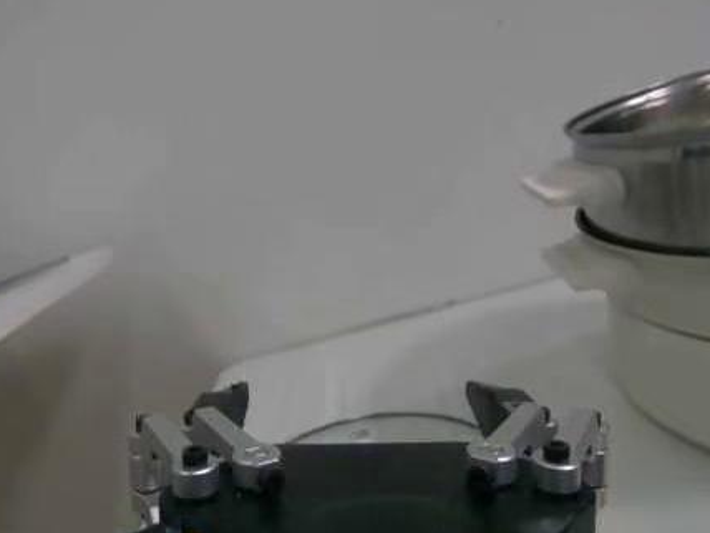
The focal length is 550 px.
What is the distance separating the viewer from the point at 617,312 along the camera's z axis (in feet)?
1.301

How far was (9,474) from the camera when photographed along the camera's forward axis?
2.652 feet

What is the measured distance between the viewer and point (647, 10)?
0.615m

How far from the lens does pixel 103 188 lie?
68.1 cm

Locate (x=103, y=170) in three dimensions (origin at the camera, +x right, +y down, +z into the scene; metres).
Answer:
(-0.320, -0.122, 0.675)

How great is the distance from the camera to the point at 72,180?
679 mm

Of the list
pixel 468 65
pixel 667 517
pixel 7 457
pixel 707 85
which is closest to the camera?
pixel 667 517

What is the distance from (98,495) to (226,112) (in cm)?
61.1

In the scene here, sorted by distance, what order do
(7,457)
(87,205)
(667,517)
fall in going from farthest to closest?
(7,457), (87,205), (667,517)

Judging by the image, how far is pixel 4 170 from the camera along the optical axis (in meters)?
0.677

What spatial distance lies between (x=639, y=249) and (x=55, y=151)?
659 millimetres

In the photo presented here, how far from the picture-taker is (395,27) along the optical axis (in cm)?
62.3

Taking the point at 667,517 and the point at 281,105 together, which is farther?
the point at 281,105

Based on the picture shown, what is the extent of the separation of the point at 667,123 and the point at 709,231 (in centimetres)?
22.1

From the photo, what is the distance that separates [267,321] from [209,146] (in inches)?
9.42

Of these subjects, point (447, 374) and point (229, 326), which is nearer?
point (447, 374)

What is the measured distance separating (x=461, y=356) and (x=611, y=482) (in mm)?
232

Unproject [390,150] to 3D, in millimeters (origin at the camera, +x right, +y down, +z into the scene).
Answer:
(42, -141, 664)

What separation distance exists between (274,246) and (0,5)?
434mm

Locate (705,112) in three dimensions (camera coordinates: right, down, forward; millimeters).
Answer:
(294, -130, 468)

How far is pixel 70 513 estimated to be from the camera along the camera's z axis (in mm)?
826

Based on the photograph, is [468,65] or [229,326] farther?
[229,326]

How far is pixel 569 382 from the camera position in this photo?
490mm
